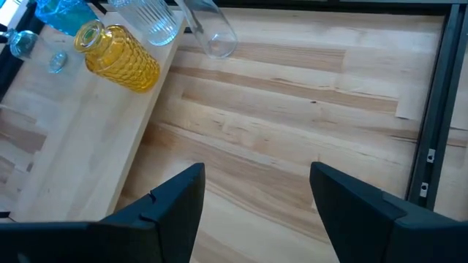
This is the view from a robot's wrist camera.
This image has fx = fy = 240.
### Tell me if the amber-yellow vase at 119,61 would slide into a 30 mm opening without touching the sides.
No.

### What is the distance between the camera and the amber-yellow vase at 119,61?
298 mm.

